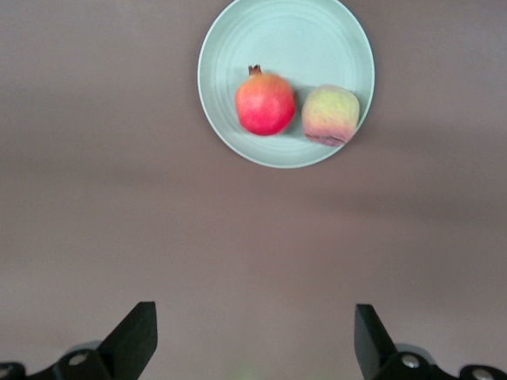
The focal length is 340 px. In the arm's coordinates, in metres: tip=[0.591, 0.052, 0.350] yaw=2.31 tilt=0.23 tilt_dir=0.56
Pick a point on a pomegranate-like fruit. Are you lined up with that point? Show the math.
Pomegranate-like fruit: at (264, 105)
Where the gripper would land: (280, 151)
Gap right in the picture ≈ -0.015 m
Gap up in the picture ≈ 0.073 m
Picture right, in the arm's axes = (cos(yaw), sin(yaw)) = (cos(2.31), sin(2.31)) = (-0.674, 0.739)
Picture up, in the arm's axes = (-sin(yaw), cos(yaw)) = (-0.739, -0.674)
Move = gap right * picture right + gap up * picture up = -0.015 * (-0.674, 0.739) + 0.073 * (-0.739, -0.674) = (-0.044, -0.060) m
Goal = tip + move = (0.591, 0.052) + (-0.044, -0.060) = (0.547, -0.008) m
Distance to move = sqrt((-0.044)^2 + (-0.060)^2) = 0.074 m
Lined up (within 0.02 m)? 0.074 >= 0.02, so no
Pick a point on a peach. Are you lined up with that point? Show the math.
Peach: at (329, 113)
Where the gripper would land: (280, 151)
Gap right in the picture ≈ 0.062 m
Gap up in the picture ≈ 0.060 m
Picture right, in the arm's axes = (cos(yaw), sin(yaw)) = (cos(2.31), sin(2.31)) = (-0.674, 0.739)
Picture up, in the arm's axes = (-sin(yaw), cos(yaw)) = (-0.739, -0.674)
Move = gap right * picture right + gap up * picture up = 0.062 * (-0.674, 0.739) + 0.060 * (-0.739, -0.674) = (-0.086, 0.005) m
Goal = tip + move = (0.591, 0.052) + (-0.086, 0.005) = (0.505, 0.057) m
Distance to move = sqrt((-0.086)^2 + 0.005^2) = 0.086 m
Lined up (within 0.02 m)? 0.086 >= 0.02, so no
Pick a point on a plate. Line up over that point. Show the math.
Plate: at (287, 21)
Where the gripper would land: (280, 151)
Gap right in the picture ≈ 0.011 m
Gap up in the picture ≈ 0.170 m
Picture right, in the arm's axes = (cos(yaw), sin(yaw)) = (cos(2.31), sin(2.31)) = (-0.674, 0.739)
Picture up, in the arm's axes = (-sin(yaw), cos(yaw)) = (-0.739, -0.674)
Move = gap right * picture right + gap up * picture up = 0.011 * (-0.674, 0.739) + 0.170 * (-0.739, -0.674) = (-0.133, -0.106) m
Goal = tip + move = (0.591, 0.052) + (-0.133, -0.106) = (0.458, -0.054) m
Distance to move = sqrt((-0.133)^2 + (-0.106)^2) = 0.170 m
Lined up before the move (within 0.02 m)? 0.170 >= 0.02, so no
